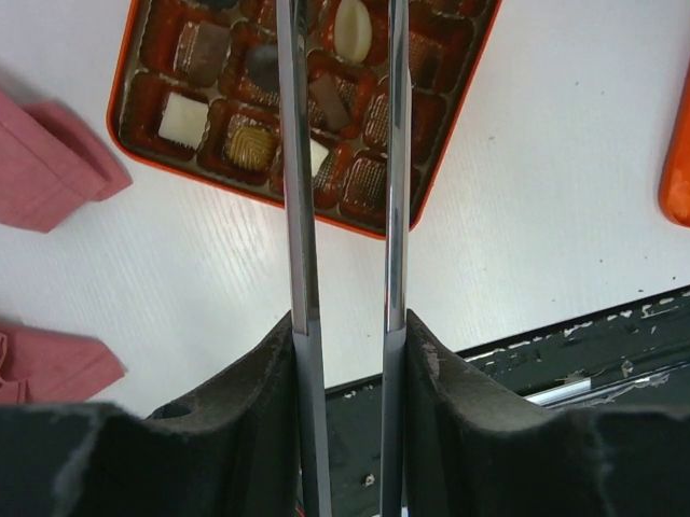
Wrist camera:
Between the surface at (371,444) and the surface at (342,183), the one that lies farther from the camera is the surface at (371,444).
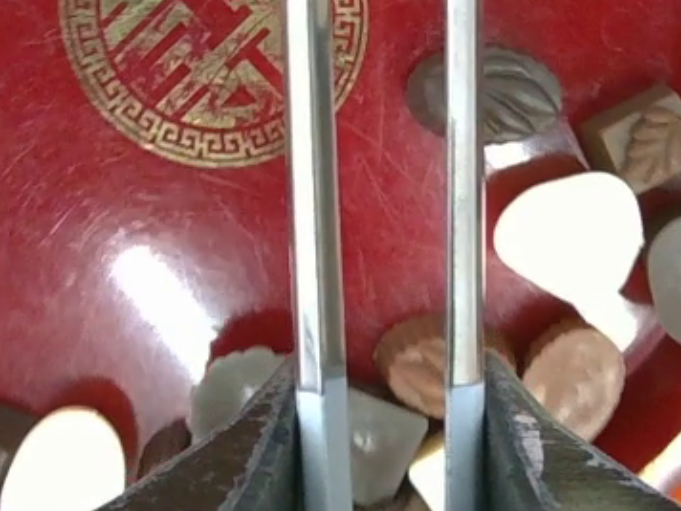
Between the surface at (217,500) and the surface at (207,127), the one that lies farther from the camera is the surface at (207,127).
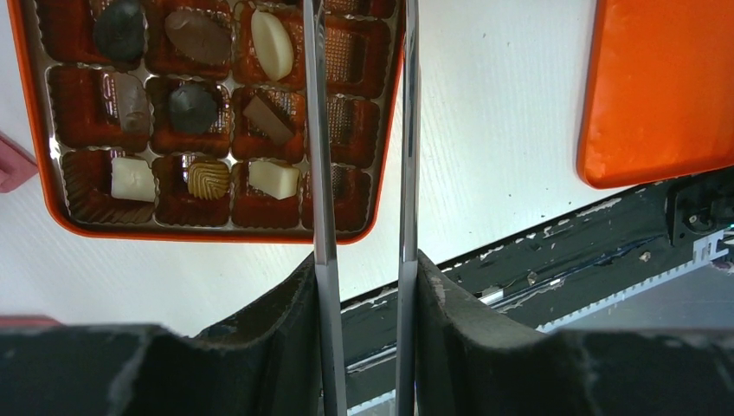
Between the surface at (617,119) and the surface at (54,43), the one that lies farther from the camera is the surface at (617,119).
